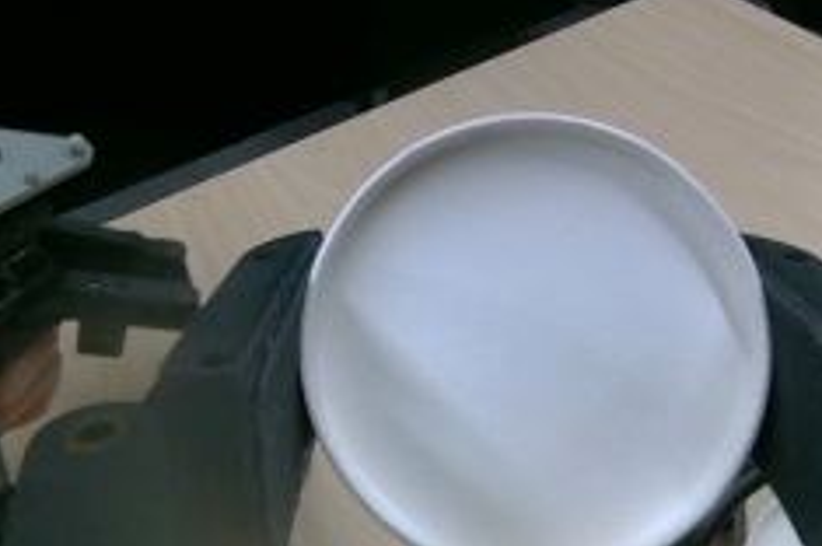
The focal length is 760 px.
(1) Do you know how wide the white paper cup located at [536, 313] is in cm?
Solution: around 5.1 cm
(2) The white paper cup located at [536, 313] — depth in cm?
Solution: around 8.5 cm
